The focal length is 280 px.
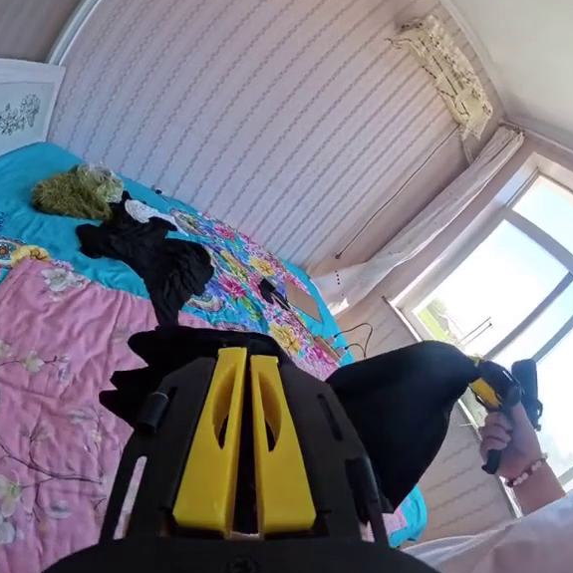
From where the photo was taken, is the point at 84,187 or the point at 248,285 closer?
the point at 84,187

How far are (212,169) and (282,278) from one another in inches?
46.19

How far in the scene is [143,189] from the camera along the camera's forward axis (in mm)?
2106

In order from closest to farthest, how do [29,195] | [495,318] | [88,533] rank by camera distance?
[88,533] → [29,195] → [495,318]

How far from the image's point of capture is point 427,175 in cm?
310.2

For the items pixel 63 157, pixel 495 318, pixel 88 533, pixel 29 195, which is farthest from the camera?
pixel 495 318

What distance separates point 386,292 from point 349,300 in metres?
0.456

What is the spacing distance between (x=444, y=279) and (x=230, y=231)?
7.827 feet

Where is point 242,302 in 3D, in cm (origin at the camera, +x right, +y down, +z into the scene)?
(-28.0, 9.9, 179.9)

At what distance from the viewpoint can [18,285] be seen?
73.4 cm

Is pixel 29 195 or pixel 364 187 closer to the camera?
pixel 29 195

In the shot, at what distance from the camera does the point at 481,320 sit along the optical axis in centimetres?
254.2

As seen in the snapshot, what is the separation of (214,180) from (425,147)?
7.573 feet

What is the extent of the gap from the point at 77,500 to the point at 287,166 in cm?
278.3

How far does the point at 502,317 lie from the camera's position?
2.381 m

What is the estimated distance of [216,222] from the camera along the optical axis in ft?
8.476

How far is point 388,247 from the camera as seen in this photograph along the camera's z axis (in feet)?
10.721

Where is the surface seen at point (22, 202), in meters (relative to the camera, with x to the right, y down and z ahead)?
(-1.324, -0.529, 1.037)

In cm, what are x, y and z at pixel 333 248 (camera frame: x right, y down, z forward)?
(55.7, -45.7, 337.0)

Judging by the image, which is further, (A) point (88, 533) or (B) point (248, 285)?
(B) point (248, 285)

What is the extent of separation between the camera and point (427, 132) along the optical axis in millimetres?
2746

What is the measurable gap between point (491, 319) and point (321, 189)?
215.3 cm

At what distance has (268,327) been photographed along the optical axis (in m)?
1.703
